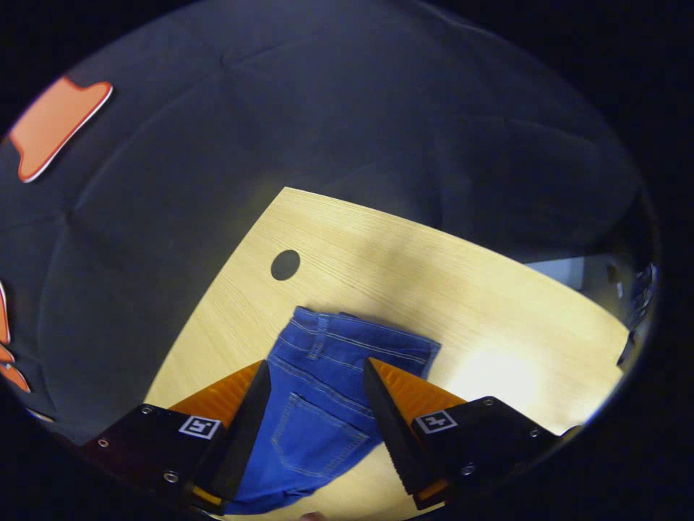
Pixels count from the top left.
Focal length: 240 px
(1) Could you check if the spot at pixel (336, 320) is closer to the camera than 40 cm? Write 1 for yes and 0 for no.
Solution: 1
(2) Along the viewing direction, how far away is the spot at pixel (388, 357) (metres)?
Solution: Somewhere near 0.222 m.
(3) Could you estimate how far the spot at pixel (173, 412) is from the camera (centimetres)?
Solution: 5.3 cm or so.
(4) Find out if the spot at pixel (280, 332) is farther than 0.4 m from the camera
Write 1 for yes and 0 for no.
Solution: 0
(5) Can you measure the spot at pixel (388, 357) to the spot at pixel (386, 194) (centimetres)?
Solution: ~46.5 cm
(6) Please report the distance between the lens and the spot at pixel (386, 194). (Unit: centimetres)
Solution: The depth is 56.8 cm.
